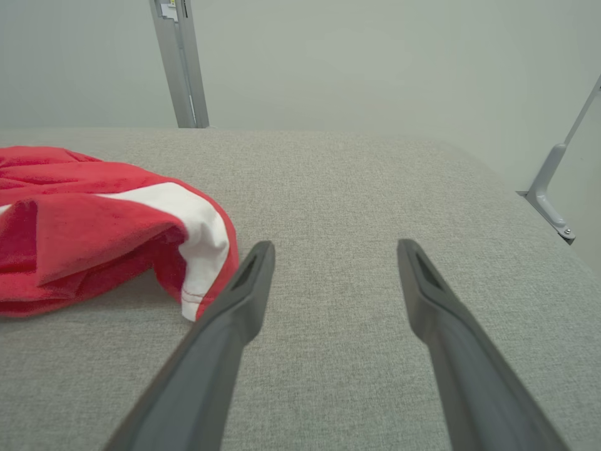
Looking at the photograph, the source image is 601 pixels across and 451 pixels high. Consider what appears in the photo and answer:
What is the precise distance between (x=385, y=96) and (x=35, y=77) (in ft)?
2.364

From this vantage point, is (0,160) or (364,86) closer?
(0,160)

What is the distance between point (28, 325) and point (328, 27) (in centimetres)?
63.6

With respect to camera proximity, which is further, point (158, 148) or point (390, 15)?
point (390, 15)

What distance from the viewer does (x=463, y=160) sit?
1.225ft

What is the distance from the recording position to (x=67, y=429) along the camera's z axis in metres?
0.148

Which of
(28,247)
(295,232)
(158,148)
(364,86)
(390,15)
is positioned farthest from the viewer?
(364,86)

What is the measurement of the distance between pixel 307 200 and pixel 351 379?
0.543 feet

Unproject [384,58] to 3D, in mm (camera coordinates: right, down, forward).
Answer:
(173, -345, 615)

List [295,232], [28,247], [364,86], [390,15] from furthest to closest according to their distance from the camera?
[364,86], [390,15], [295,232], [28,247]

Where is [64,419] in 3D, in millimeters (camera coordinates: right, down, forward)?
(-115, 95, 151)

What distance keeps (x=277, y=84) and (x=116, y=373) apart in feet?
2.010

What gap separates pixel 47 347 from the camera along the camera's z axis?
0.178 m

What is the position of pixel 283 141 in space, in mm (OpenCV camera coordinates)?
(-22, -107, 395)

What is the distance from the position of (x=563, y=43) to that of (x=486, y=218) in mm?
600

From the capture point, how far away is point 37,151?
0.216m

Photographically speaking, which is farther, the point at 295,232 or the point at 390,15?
the point at 390,15

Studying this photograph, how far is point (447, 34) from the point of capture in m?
0.584

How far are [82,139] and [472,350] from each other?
1.465 feet

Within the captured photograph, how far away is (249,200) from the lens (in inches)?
11.33

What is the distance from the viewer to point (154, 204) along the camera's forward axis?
0.582 ft

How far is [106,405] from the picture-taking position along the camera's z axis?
15.9 centimetres

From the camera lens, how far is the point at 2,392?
160 millimetres
